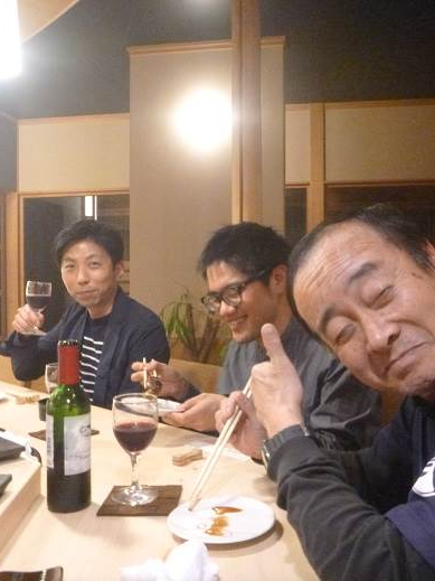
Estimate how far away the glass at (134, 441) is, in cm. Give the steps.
Edges: (134, 393), (136, 507)
Physical size ≈ 17.0 cm
Size in the image = √((136 - 134)² + (507 - 393)²) = 114 px
Focal length ≈ 560 px
Distance from the camera = focal length × physical size / size in the image = 560 × 17.0 / 114 = 83.5 cm
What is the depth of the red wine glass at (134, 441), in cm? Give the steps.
Edges: (134, 393), (138, 506)
Physical size ≈ 16.9 cm
Size in the image = √((138 - 134)² + (506 - 393)²) = 113 px
Distance from the camera = focal length × physical size / size in the image = 560 × 16.9 / 113 = 83.8 cm
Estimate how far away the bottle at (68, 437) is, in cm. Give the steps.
Edges: (68, 341), (68, 513)
Physical size ≈ 25.0 cm
Size in the image = 513 - 341 = 172 px
Distance from the camera = focal length × physical size / size in the image = 560 × 25.0 / 172 = 81.4 cm
